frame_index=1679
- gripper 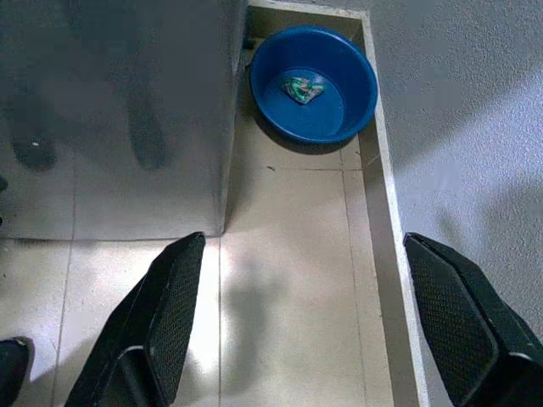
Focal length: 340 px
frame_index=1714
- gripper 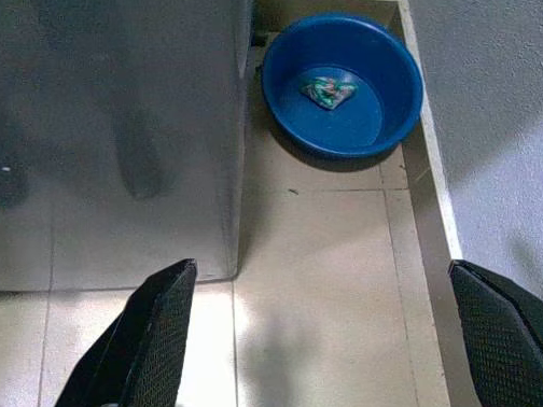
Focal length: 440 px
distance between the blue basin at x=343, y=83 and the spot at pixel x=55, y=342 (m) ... 0.676
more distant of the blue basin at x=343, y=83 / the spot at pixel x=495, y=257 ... blue basin at x=343, y=83
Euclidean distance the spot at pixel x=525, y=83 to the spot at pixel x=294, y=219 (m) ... 0.407
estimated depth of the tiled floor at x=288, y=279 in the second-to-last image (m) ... 0.703
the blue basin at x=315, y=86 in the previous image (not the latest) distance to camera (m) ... 0.840
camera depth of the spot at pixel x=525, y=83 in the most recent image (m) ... 0.500
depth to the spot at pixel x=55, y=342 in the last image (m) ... 0.637
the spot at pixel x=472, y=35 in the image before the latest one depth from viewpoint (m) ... 0.466
